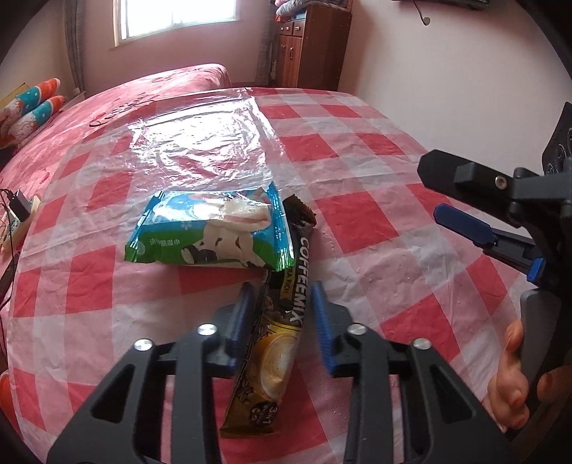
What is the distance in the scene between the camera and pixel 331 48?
1046 millimetres

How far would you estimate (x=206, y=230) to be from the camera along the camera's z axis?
0.117 meters

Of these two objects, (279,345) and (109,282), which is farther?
(109,282)

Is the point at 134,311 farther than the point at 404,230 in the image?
No

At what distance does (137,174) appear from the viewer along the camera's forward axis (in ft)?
0.642

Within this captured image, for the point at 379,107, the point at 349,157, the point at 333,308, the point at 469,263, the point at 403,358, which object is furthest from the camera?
the point at 379,107

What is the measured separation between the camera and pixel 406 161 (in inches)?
9.55

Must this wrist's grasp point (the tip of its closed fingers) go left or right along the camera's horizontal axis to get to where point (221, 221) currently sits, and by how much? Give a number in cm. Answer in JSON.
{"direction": "left", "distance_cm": 3.3}

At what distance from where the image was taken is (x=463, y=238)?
170mm

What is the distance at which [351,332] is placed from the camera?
0.252 feet

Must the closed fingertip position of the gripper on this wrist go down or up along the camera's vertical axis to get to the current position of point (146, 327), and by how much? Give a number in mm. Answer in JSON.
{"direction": "down", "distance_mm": 24}

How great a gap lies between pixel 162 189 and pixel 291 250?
14.1 cm

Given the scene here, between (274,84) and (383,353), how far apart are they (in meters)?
2.508

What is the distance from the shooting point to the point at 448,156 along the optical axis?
0.232 feet

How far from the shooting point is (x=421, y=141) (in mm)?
718

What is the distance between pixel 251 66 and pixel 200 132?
240.8 cm

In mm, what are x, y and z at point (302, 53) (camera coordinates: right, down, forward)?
(132, -1176, 1070)

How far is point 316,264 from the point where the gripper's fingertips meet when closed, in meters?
0.031

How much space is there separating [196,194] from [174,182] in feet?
0.226

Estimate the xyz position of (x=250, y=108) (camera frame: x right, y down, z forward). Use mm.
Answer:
(-49, -195, 300)

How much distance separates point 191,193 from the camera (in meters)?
0.142

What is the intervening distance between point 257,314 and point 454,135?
0.850 metres

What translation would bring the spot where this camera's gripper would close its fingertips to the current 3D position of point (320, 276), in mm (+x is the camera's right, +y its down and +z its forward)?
(25, -7, 10)

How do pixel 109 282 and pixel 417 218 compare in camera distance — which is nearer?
pixel 109 282

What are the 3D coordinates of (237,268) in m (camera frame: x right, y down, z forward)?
(-0.029, 0.023, 0.138)

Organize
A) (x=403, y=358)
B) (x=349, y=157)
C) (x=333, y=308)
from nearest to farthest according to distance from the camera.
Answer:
(x=403, y=358) < (x=333, y=308) < (x=349, y=157)

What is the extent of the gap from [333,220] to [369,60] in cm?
127.7
